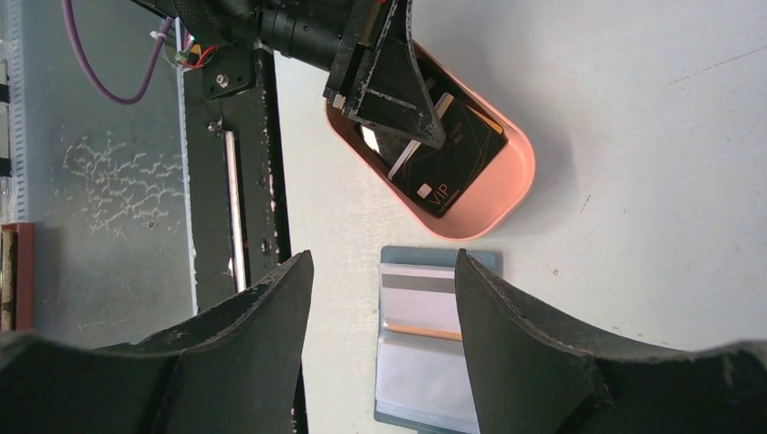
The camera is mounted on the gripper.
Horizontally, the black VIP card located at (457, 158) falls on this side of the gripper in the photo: right
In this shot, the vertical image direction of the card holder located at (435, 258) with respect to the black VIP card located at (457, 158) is down.
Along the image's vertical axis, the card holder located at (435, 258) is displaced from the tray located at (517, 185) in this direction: down.
